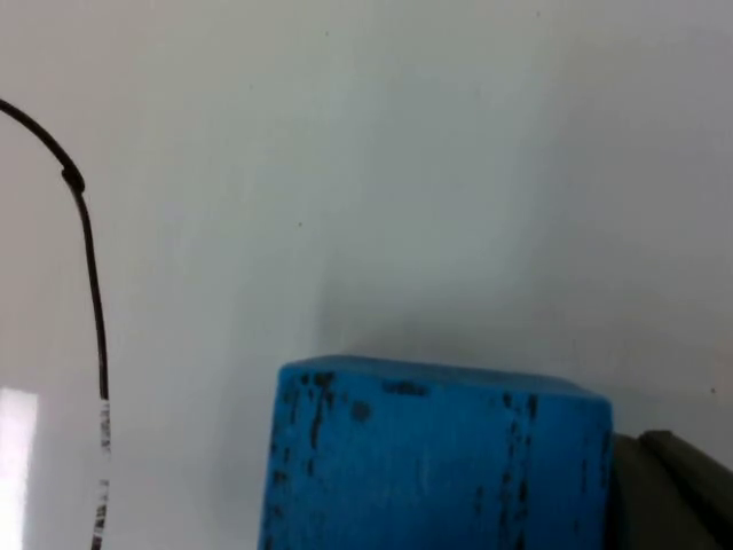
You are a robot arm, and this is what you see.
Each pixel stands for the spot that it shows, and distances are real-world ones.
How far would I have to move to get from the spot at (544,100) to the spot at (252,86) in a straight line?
7.0cm

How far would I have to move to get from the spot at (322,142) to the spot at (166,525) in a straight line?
9.7cm

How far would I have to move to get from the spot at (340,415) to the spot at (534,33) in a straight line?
10.6cm

